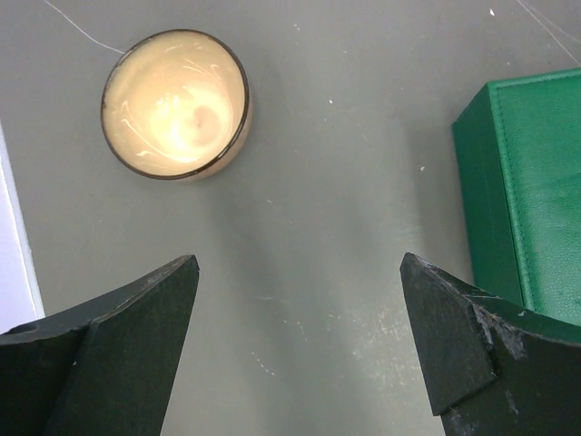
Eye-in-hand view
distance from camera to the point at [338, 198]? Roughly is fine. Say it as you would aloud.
Thirty-three centimetres.
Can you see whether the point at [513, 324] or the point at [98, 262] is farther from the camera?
The point at [98, 262].
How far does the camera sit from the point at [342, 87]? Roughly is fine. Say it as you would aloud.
Thirty-four centimetres.
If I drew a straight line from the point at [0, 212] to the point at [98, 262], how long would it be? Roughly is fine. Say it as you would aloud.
Thirteen centimetres.
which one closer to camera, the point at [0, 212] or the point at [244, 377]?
The point at [244, 377].
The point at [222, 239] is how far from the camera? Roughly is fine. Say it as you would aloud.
Thirty-four centimetres.
